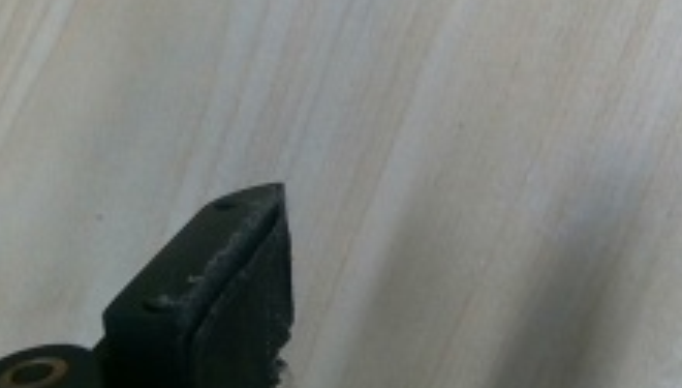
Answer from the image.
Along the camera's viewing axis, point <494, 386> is 13 cm out.
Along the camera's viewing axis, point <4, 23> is 15 cm out.
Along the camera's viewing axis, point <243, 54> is 14 cm out.
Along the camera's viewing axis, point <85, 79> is 15 cm out.
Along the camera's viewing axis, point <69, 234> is 15 cm out.
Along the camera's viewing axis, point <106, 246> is 15 cm out.
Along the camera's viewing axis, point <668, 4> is 13 cm out.
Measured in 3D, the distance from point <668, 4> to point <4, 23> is 14 cm.
